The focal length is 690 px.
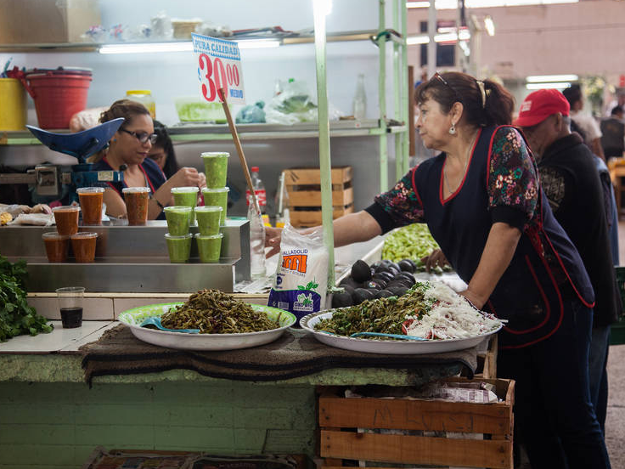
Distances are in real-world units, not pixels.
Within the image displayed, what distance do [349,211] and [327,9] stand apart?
5.31ft

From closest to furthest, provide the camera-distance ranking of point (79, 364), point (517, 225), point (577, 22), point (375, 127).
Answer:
point (79, 364) → point (517, 225) → point (375, 127) → point (577, 22)

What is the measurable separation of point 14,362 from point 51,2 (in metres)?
4.37

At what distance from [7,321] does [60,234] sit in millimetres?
435

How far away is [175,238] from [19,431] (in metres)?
0.90

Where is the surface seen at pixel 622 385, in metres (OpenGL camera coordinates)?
(2.24, -1.09, -5.02)

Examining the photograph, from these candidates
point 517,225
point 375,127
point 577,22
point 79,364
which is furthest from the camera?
point 577,22

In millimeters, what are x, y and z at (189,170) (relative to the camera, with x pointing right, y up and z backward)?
(-604, 316, -3408)

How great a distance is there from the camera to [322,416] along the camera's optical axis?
201 cm

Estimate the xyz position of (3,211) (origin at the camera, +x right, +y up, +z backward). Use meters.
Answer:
(-1.25, 0.09, -2.81)

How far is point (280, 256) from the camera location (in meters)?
2.29

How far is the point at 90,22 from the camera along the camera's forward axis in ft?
19.4

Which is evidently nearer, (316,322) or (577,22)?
(316,322)

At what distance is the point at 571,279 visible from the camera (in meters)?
2.63

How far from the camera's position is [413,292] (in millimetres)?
2182

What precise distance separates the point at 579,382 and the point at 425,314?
3.17 feet

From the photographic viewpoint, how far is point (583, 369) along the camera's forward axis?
8.70 feet

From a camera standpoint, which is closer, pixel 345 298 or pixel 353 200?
pixel 345 298

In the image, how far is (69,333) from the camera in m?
2.35

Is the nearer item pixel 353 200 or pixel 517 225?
pixel 517 225

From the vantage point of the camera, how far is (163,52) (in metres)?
6.03

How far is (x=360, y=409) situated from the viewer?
1990 mm

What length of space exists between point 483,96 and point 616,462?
225cm
